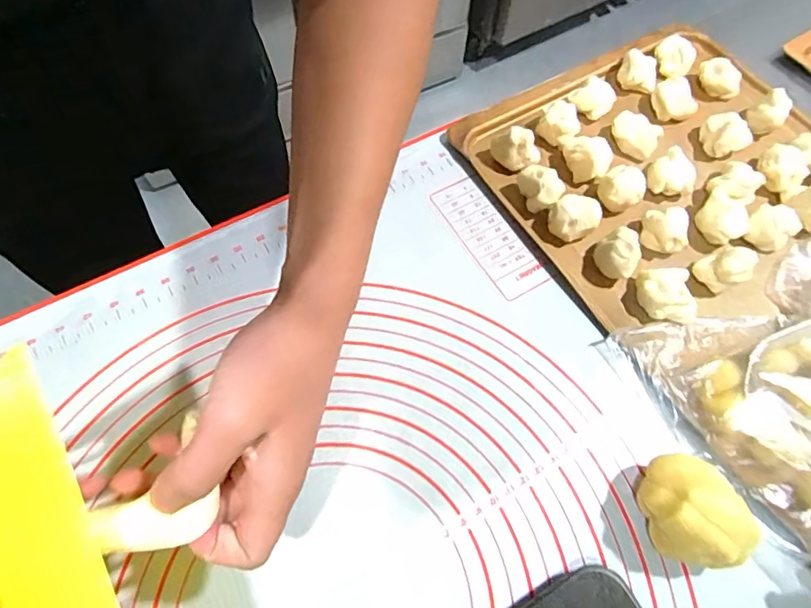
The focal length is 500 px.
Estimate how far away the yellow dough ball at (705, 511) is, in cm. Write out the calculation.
Opposite edges: (641, 510), (750, 510)
Real size ≈ 6.6 cm
Apparent size = 750 − 641 = 109 px
Depth = focal length × real size / apparent size = 500 × 6.6 / 109 = 30.3 cm
